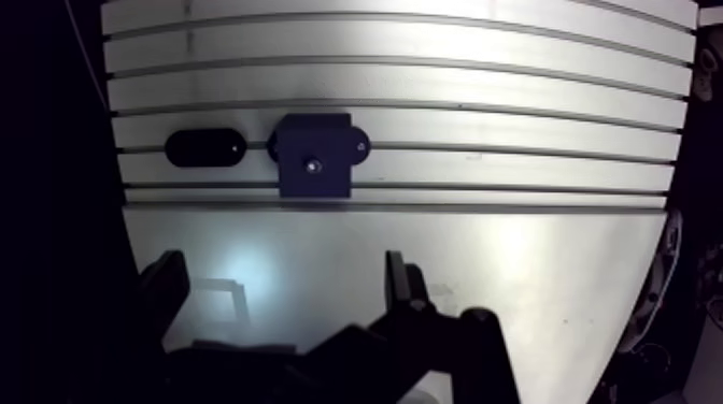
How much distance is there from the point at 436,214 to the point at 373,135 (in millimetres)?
124

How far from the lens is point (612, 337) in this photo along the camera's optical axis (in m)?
0.602

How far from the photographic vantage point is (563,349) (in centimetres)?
60.9

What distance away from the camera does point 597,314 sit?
578 millimetres

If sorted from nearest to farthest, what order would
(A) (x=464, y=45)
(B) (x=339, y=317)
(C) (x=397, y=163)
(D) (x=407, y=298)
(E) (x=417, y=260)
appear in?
1. (D) (x=407, y=298)
2. (A) (x=464, y=45)
3. (C) (x=397, y=163)
4. (E) (x=417, y=260)
5. (B) (x=339, y=317)

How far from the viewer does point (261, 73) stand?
0.438 meters

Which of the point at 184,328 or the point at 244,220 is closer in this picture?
the point at 244,220

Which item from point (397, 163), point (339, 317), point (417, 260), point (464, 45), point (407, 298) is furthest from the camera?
point (339, 317)

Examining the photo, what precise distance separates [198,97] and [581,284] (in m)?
0.589

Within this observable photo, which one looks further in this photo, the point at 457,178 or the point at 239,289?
the point at 239,289

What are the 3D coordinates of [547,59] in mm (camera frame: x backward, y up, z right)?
(-427, 183, 225)

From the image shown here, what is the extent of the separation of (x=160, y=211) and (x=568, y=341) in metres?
0.656

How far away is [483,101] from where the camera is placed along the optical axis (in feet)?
1.484

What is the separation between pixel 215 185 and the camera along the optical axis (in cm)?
50.0

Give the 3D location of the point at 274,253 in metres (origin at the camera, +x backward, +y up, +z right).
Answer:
(-0.526, -0.051, -0.106)

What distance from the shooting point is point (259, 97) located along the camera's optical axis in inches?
17.68

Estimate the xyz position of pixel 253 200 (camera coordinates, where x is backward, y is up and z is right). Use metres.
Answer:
(-0.506, 0.016, -0.130)

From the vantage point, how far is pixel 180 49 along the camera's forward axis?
422 mm

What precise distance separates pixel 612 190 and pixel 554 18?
25.7 cm

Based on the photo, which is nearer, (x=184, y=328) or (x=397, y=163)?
(x=397, y=163)

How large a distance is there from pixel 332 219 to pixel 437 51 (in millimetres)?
236

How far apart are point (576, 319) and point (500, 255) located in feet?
0.670

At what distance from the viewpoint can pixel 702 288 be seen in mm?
1717
